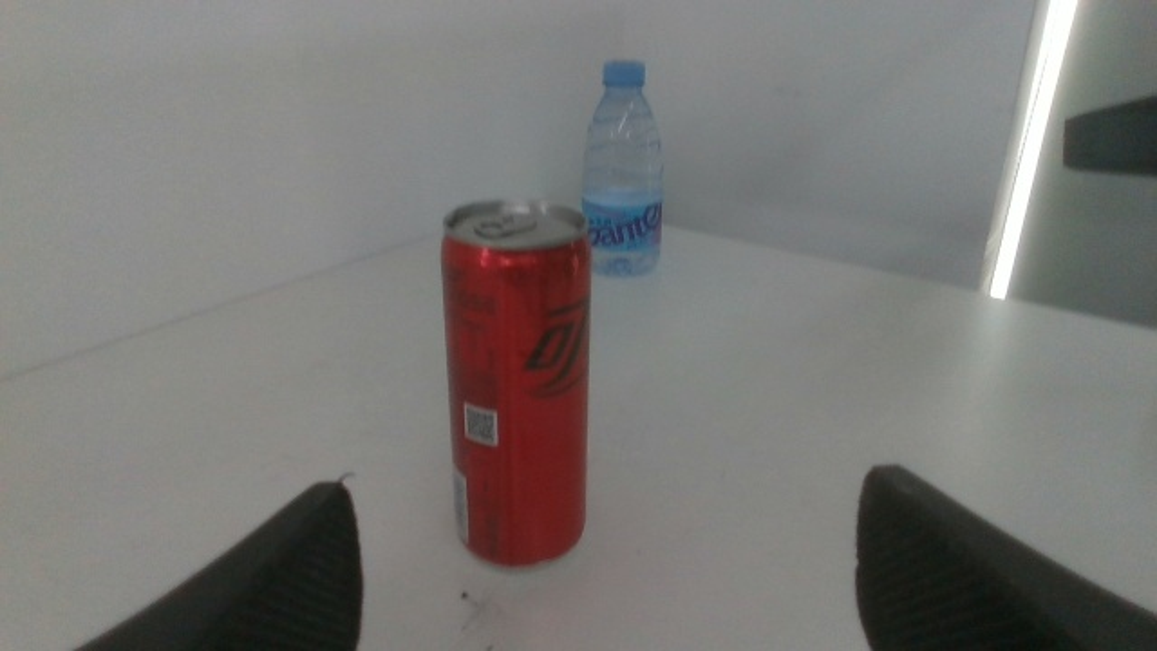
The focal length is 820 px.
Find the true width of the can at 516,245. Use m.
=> 0.052 m
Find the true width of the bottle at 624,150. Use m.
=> 0.060 m
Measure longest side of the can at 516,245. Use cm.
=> 14.9 cm
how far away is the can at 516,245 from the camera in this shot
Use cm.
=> 27.5 cm
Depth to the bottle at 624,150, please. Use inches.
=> 24.1 in
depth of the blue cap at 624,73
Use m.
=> 0.602 m
